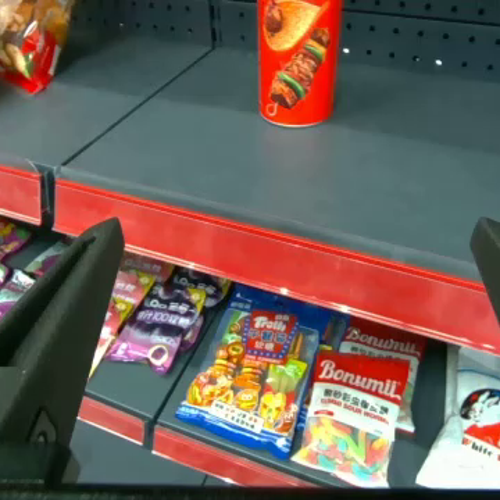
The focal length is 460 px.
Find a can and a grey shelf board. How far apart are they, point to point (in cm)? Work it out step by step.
Can: at (299, 22), depth: about 33.1 cm
Grey shelf board: at (442, 150), depth: about 36.0 cm
Offset across the image: about 14.4 cm
Depth offset = 36.0 - 33.1 = 2.9 cm
Distance = sqrt(offset across the image^2 + depth offset^2) = sqrt(14.4^2 + 2.9^2) = 14.7 cm
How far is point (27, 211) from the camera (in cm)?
35.4
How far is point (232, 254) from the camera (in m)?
0.302
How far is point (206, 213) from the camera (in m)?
0.308
